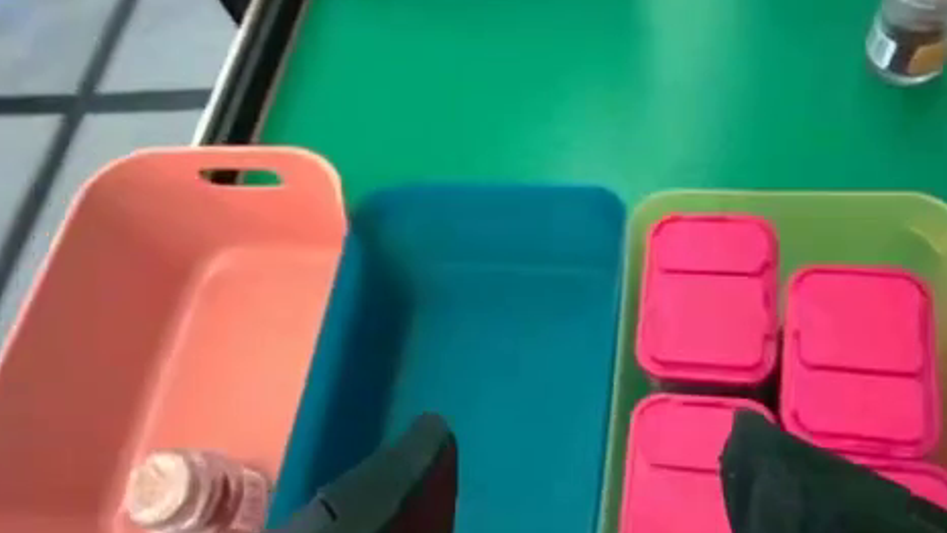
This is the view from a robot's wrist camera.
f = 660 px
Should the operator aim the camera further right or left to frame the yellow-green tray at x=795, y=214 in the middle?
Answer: right
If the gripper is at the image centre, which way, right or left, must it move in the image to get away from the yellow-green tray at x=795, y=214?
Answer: left
